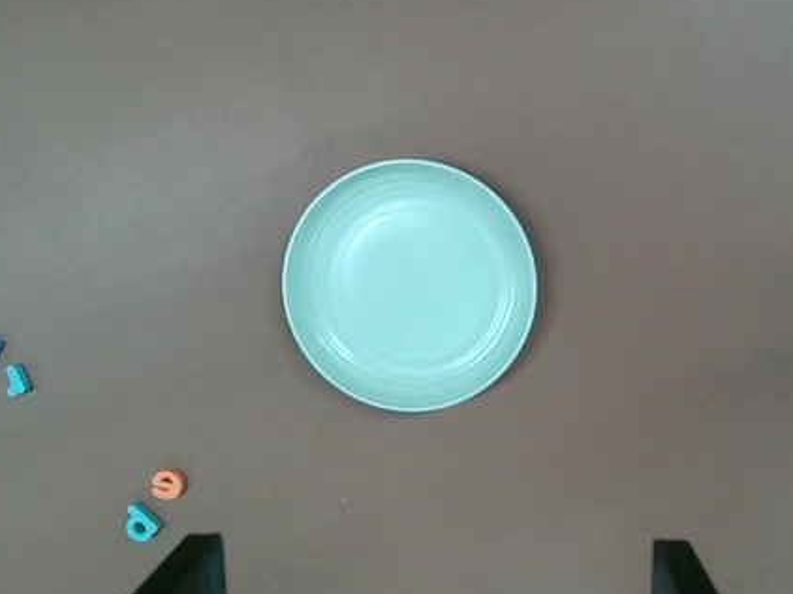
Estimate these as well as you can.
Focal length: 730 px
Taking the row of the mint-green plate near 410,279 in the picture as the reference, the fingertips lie below it.
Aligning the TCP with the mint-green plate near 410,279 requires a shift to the left.
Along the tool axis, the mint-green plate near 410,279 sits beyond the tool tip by 0.430 metres.
